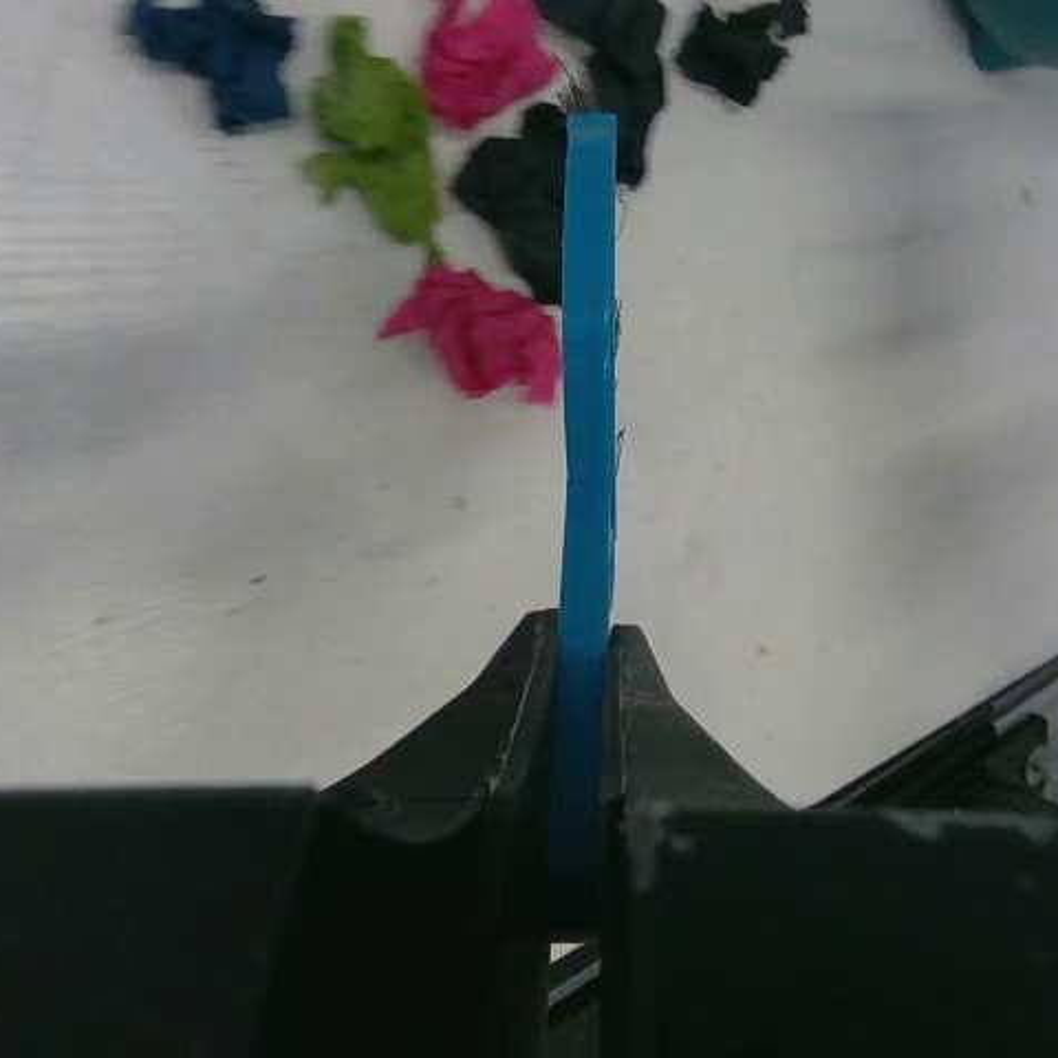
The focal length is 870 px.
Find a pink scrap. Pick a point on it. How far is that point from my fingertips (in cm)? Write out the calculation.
Where the fingertips would meet: pixel (585, 639), depth ~ 14.9 cm
Pink scrap: pixel (494, 340), depth ~ 29.8 cm
Ahead = object depth - fingertip depth = 29.8 - 14.9 = 14.9 cm
Right of the fingertips ~ -3.6 cm
Down from the fingertips ~ -8.5 cm
Total distance = sqrt(ahead**2 + right**2 + down**2) = sqrt(14.9**2 + (-3.6)**2 + (-8.5)**2) = 17.5 cm
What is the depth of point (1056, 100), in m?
0.506
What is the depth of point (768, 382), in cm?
40.9
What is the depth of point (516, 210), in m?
0.302
